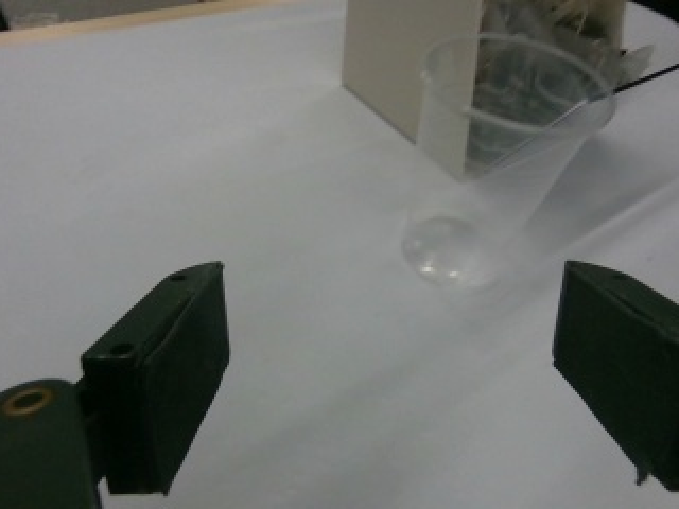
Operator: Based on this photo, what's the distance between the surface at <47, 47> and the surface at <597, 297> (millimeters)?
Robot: Approximately 395 mm
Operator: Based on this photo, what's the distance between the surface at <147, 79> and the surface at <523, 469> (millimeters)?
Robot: Approximately 321 mm
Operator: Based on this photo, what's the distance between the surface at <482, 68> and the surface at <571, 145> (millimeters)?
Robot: Approximately 96 mm
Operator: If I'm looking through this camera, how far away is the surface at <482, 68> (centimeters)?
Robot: Approximately 23.3 cm
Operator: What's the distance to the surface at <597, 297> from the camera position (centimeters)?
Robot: Approximately 8.4 cm
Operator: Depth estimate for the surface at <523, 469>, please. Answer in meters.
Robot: Approximately 0.167 m
